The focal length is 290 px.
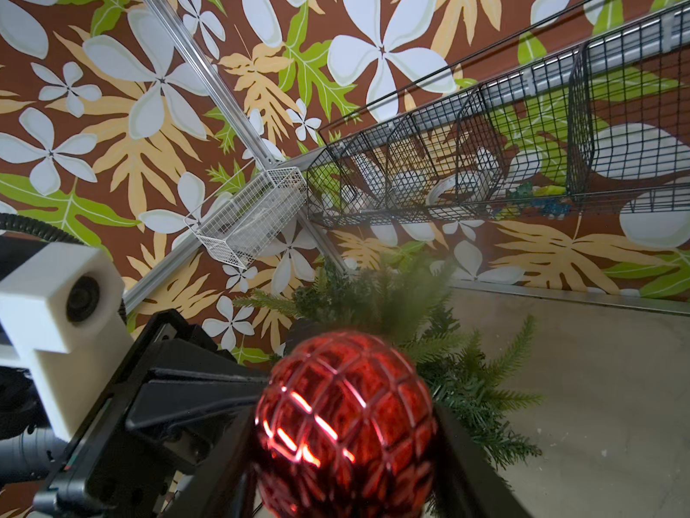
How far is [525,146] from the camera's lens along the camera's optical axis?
17.36 inches

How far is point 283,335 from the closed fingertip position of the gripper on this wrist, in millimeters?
863

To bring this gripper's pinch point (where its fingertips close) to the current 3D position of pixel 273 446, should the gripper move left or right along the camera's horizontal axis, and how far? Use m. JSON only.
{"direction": "left", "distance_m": 0.017}

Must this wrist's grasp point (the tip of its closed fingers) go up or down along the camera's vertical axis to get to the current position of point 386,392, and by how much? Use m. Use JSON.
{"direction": "up", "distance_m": 0.019}

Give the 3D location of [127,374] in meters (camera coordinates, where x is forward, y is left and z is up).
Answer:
(0.161, 0.123, -0.061)

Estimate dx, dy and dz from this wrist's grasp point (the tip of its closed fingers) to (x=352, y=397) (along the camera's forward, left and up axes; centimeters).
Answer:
(-2.4, -0.3, 1.9)

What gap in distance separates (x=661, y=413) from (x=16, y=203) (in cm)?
105.3

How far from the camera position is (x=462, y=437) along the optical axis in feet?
0.245

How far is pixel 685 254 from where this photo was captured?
42.4 cm

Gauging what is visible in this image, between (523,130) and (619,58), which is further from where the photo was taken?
(523,130)

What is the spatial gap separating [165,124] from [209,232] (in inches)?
9.88

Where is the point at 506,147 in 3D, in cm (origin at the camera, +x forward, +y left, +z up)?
(45.7, -25.2, 16.2)

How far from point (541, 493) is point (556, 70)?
49.4cm

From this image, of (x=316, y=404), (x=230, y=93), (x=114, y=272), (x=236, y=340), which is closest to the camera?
(x=316, y=404)

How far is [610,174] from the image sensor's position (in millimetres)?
407

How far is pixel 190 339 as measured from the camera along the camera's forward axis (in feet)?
0.641

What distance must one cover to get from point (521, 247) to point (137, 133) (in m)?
0.846

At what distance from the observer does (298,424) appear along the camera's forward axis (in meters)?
0.071

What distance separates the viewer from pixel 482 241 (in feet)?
2.036

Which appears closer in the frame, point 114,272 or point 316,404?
point 316,404

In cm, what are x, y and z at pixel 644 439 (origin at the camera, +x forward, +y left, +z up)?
(37.4, -37.9, -21.3)

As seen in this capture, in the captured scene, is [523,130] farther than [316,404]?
Yes

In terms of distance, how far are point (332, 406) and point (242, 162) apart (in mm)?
836

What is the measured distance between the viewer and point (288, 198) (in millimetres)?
715

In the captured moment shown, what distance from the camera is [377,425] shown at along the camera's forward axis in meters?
0.069

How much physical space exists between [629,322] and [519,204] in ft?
1.008

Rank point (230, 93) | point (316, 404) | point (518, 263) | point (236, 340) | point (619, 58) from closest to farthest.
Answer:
point (316, 404) → point (619, 58) → point (518, 263) → point (230, 93) → point (236, 340)
